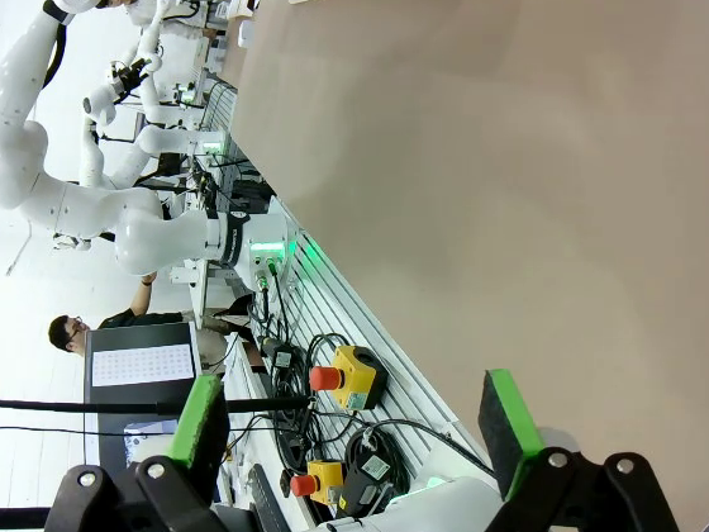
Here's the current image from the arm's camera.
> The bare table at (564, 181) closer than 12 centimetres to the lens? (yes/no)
No
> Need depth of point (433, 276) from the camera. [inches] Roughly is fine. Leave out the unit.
14
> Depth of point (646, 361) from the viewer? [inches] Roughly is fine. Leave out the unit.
8
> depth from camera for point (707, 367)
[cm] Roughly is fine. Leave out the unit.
17
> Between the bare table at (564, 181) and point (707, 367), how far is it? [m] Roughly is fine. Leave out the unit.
0.14
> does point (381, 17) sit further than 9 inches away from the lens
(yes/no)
Yes
